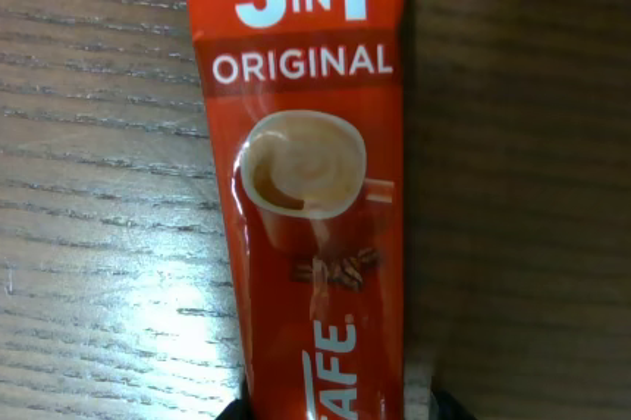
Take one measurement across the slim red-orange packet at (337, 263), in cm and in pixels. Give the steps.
True span ≈ 2.7 cm
Endpoints: (232, 264), (401, 263)
Span in the image = √((401 - 232)² + (264 - 263)²) = 169 px
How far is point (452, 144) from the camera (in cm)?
7.7
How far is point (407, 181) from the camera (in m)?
0.080
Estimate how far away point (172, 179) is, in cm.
8.0
